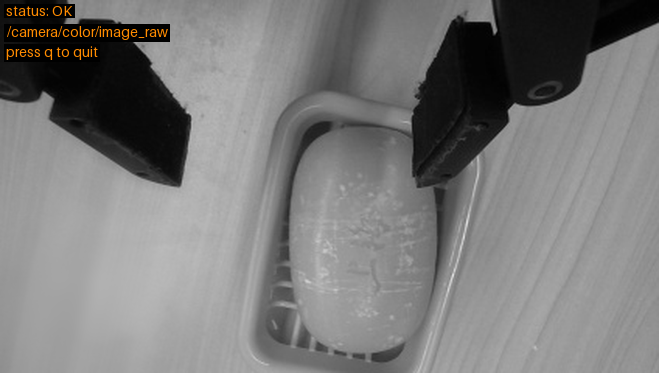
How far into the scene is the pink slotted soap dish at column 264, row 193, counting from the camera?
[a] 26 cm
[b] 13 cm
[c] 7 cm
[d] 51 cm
[b]
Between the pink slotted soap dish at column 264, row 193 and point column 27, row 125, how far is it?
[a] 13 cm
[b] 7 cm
[a]
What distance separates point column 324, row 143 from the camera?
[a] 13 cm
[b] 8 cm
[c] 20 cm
[a]
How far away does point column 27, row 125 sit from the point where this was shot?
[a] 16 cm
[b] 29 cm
[a]
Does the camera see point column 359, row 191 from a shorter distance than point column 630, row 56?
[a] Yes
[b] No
[a]
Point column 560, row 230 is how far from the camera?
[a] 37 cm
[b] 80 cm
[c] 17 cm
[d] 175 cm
[c]
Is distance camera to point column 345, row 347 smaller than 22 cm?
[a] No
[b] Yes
[b]
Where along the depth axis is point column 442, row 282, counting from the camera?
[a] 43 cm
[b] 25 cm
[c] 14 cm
[c]
